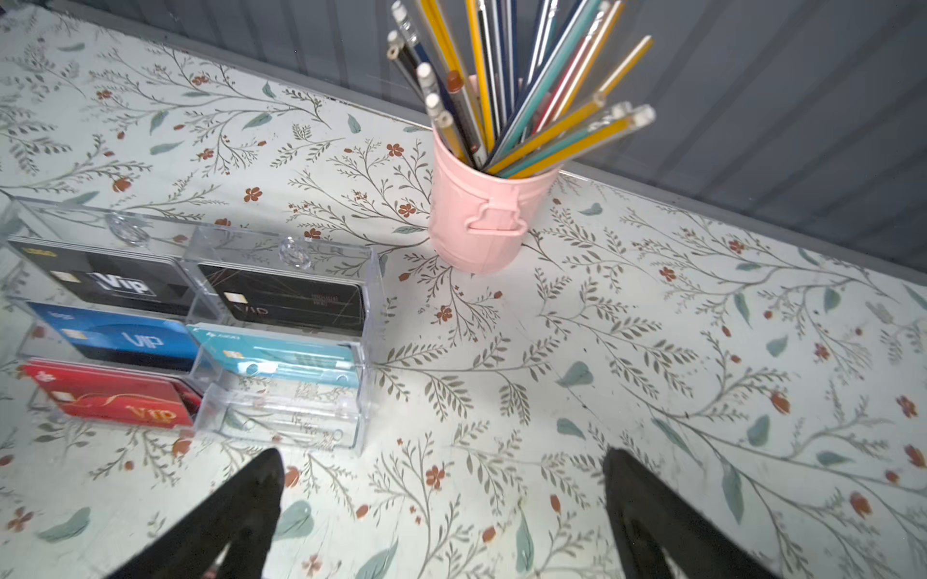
Would a sideways shift to the camera's right take the gripper away from or toward the black card seen at [265, 298]?
=> away from
Assuming x increases rightward, does the black card seen at [265, 298] have a smaller x-coordinate than the image's centre pixel?
=> yes
